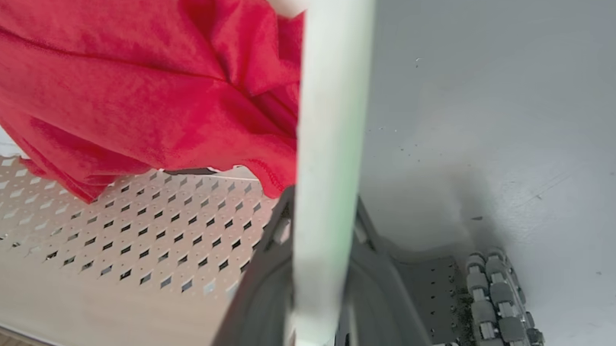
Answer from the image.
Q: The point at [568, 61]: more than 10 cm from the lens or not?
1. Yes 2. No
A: 1.
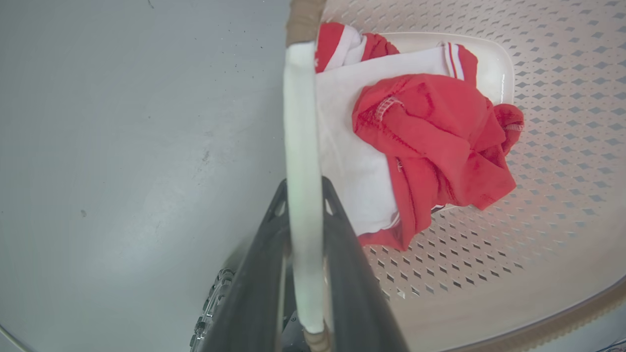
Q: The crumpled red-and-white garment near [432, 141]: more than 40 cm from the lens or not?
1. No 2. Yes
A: 1.
